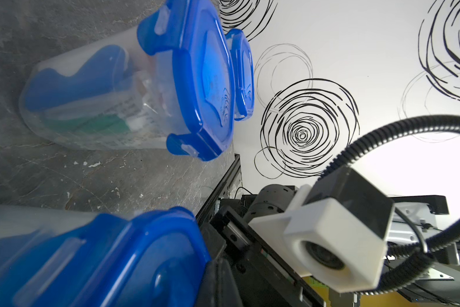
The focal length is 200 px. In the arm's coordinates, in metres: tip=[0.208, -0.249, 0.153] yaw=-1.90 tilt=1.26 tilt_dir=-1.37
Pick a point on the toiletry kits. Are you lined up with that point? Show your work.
Toiletry kits: pixel (88, 109)
Spot straight below the gripper: (26, 228)
Offset right in the picture ≈ -0.005 m, ignoring height (the point only appears right of the landing spot because of the viewpoint)
Offset up in the picture ≈ 0.077 m
Picture right, in the arm's axes = (cos(yaw), sin(yaw)) = (cos(-1.90), sin(-1.90)) = (-0.323, -0.946)
Picture up, in the arm's axes = (-sin(yaw), cos(yaw)) = (0.946, -0.323)
Move = offset right × picture right + offset up × picture up = -0.005 × (-0.323, -0.946) + 0.077 × (0.946, -0.323) = (0.074, -0.020) m
New position = tip + move = (0.208, -0.249) + (0.074, -0.020) = (0.282, -0.269) m
Distance to move = √(0.074² + (-0.020)²) = 0.077 m
Lined up (within 0.02 m)? 0.077 ≥ 0.02, so no
